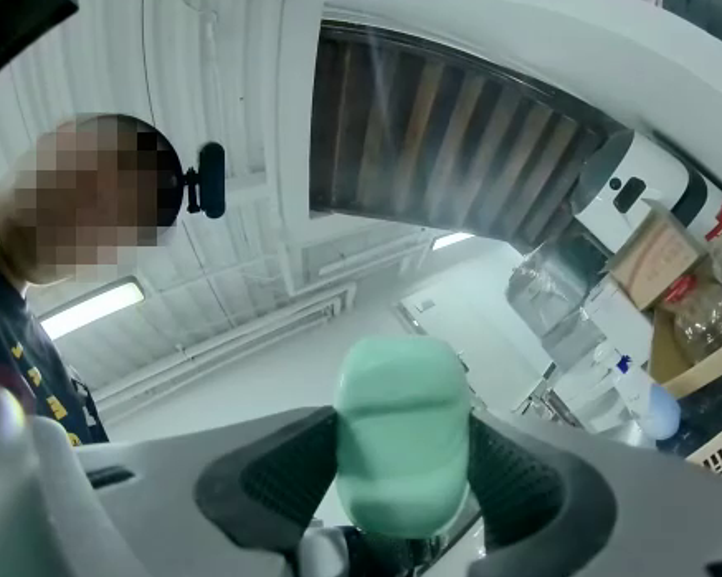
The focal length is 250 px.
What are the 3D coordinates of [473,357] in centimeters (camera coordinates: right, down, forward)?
(132.4, 84.7, 271.4)

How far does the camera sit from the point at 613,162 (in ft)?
2.116

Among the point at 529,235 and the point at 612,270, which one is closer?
the point at 612,270

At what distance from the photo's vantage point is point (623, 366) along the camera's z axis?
0.710 feet

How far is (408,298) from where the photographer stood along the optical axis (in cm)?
317.8

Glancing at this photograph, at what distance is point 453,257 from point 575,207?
9.616 feet

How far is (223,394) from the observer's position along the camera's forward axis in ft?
7.570

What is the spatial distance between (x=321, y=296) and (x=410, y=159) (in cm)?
158.1

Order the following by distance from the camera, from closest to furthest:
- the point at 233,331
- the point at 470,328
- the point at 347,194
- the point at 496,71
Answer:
the point at 496,71 → the point at 347,194 → the point at 233,331 → the point at 470,328

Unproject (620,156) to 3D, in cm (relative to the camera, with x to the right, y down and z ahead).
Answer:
(105.0, -56.6, 61.4)

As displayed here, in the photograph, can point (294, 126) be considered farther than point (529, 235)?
No

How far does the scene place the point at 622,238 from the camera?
71.2cm

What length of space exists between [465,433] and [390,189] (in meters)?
2.024

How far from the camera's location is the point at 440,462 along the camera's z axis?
0.083 m

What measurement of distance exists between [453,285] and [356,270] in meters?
1.623

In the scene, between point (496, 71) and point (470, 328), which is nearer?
point (496, 71)

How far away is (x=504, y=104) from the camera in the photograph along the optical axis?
127.8 centimetres

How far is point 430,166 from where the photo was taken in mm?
1734

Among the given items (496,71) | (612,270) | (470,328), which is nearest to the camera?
(612,270)

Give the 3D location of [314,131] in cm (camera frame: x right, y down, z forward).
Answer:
(-33.9, -104.2, 151.8)

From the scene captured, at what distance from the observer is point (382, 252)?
2.698 m

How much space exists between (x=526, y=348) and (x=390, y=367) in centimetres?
361.3

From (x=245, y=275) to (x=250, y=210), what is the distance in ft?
2.171
